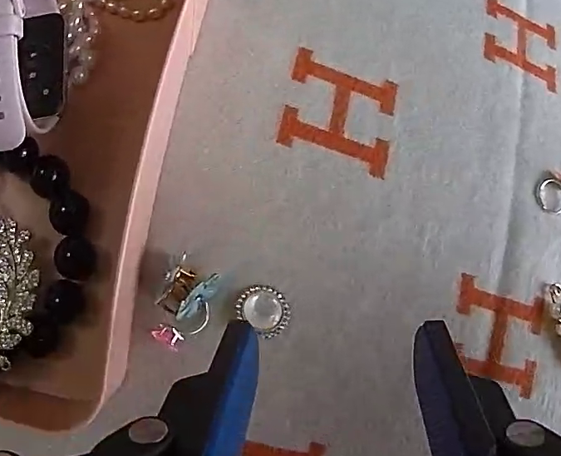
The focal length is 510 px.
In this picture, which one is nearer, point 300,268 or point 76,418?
point 76,418

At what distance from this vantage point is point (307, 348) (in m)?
0.183

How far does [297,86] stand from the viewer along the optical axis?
20.1 centimetres

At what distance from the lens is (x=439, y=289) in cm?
19.6

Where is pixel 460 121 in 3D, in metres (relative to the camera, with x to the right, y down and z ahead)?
(0.078, -0.046, 0.212)

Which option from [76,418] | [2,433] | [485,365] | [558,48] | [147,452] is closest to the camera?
[147,452]

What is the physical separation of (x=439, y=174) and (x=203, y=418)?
0.511 ft

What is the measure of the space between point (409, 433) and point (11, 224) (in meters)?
0.166

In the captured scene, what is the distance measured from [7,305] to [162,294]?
0.176 ft

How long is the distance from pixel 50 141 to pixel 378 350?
146 mm

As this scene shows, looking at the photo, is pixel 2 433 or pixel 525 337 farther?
pixel 525 337

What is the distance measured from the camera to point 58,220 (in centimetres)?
16.4

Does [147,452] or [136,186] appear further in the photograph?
[136,186]

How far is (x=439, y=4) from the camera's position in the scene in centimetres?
22.2

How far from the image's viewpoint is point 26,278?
15.5 centimetres

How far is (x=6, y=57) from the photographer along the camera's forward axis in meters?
0.123

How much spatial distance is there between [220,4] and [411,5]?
0.090 metres

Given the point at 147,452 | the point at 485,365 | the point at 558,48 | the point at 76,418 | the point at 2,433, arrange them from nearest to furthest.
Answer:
1. the point at 147,452
2. the point at 76,418
3. the point at 2,433
4. the point at 485,365
5. the point at 558,48

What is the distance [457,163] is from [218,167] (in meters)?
0.100

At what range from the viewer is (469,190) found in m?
0.206

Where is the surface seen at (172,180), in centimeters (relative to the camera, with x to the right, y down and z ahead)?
(-4.0, -1.7, 18.5)

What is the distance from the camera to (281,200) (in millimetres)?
191

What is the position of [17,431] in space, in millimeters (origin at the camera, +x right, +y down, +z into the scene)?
(-97, 74, 159)
